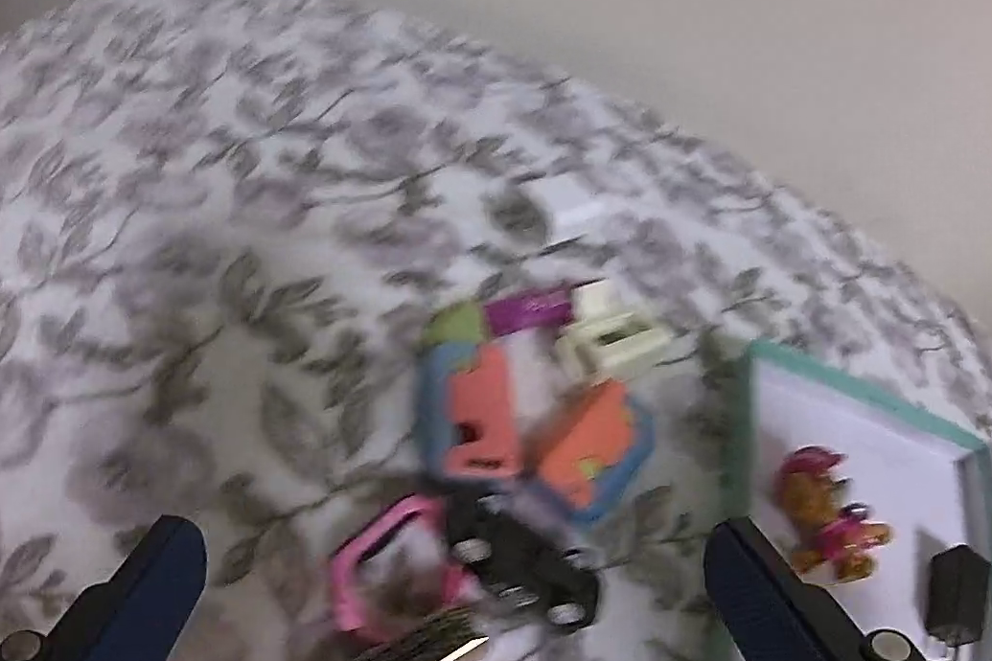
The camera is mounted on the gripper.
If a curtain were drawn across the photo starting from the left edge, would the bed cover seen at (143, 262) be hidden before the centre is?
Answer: Yes
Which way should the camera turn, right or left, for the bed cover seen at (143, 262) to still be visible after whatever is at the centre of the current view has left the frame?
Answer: Left
